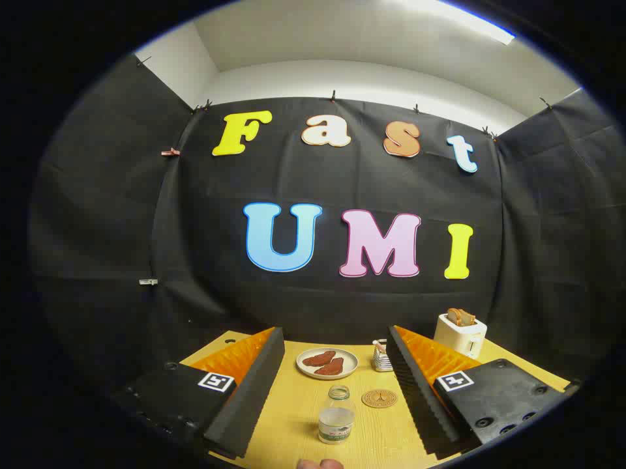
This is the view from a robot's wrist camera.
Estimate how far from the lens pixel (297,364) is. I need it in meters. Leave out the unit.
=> 0.554
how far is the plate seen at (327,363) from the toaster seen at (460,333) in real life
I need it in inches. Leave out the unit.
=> 17.2
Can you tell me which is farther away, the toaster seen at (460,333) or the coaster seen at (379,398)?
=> toaster
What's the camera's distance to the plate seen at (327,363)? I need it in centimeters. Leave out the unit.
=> 57.3
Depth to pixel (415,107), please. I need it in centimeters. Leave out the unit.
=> 99.5
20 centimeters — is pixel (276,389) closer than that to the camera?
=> No
